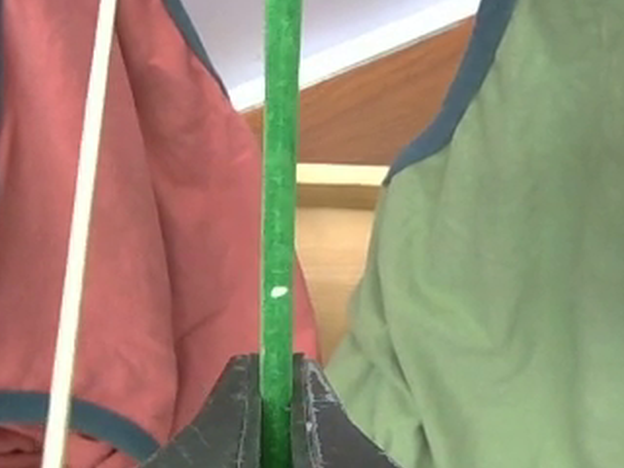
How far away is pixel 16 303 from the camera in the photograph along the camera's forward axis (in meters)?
0.352

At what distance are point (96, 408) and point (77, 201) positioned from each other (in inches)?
4.76

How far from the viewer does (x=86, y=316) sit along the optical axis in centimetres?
38.6

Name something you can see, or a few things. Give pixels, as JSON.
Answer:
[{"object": "thin green hanger", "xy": [277, 94]}]

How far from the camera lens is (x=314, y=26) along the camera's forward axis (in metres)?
0.663

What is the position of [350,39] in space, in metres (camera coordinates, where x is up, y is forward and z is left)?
(0.170, 0.688, -0.033)

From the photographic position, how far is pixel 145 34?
347 millimetres

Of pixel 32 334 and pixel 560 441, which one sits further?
pixel 560 441

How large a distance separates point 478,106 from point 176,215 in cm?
17.6

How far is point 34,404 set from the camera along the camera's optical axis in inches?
14.87

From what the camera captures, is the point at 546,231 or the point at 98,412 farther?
the point at 98,412

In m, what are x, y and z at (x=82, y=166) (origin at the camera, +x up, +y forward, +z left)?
(0.030, 0.339, 0.102)

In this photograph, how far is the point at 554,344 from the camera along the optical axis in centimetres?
38.2

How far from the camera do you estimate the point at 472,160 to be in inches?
13.39

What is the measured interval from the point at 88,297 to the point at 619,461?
0.283m

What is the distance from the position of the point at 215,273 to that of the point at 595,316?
21.1 centimetres

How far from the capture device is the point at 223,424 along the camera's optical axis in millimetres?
104

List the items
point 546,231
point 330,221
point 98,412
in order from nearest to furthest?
1. point 546,231
2. point 98,412
3. point 330,221
